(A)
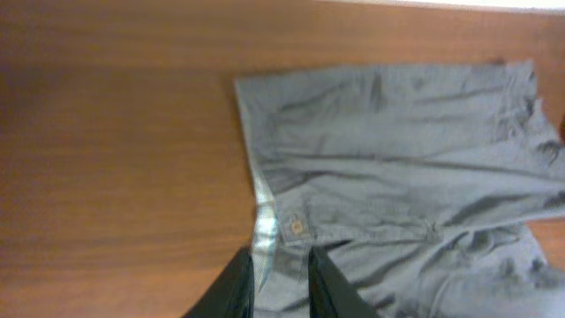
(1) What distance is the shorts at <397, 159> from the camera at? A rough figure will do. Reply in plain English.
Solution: I'd estimate 44 cm.
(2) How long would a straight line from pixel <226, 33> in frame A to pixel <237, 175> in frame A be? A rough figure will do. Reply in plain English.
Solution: Roughly 24 cm in a straight line.
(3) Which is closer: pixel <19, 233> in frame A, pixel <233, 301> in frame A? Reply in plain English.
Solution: That would be pixel <233, 301> in frame A.
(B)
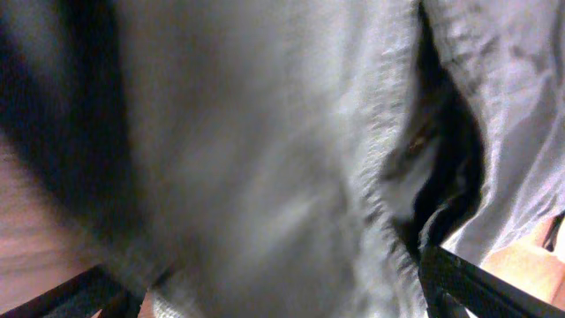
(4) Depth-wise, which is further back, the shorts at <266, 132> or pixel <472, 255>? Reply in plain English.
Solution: Pixel <472, 255> is deeper.
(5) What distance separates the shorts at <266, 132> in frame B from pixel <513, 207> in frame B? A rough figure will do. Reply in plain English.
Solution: The distance is about 14 cm.
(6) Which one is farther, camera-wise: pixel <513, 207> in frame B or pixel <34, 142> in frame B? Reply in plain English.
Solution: Pixel <513, 207> in frame B is more distant.
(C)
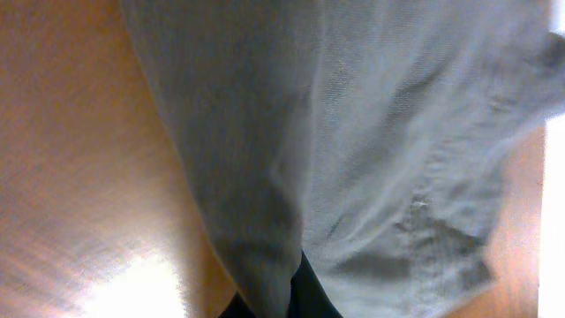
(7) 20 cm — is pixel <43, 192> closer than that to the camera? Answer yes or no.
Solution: yes
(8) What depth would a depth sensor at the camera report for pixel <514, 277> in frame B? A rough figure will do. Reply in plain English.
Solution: The depth is 42 cm.
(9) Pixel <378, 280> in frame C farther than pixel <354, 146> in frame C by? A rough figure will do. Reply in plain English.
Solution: 6 cm farther.
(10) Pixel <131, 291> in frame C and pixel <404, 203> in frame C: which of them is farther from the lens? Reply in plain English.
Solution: Pixel <404, 203> in frame C is further.
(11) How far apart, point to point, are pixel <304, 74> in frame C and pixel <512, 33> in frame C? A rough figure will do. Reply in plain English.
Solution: 23 cm
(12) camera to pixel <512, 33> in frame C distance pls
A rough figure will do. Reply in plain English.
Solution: It's roughly 25 cm from the lens.
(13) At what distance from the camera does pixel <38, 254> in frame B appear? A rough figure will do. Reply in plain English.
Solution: About 8 cm.
